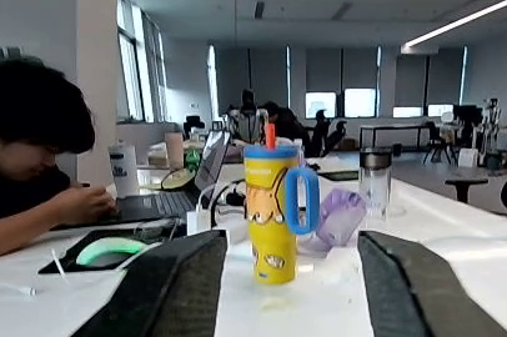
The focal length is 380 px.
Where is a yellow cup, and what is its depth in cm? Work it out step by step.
Location: (272, 172)
Edge pixels: (280, 146), (285, 281)
Size in pixels = √((285 - 280)² + (281 - 146)²) = 135 px
Physical size ≈ 21.1 cm
Depth = focal length × physical size / size in pixels = 380 × 21.1 / 135 = 59.4 cm
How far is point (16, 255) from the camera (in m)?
0.745
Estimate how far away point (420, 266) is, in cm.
7.3
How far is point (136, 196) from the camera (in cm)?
124.1
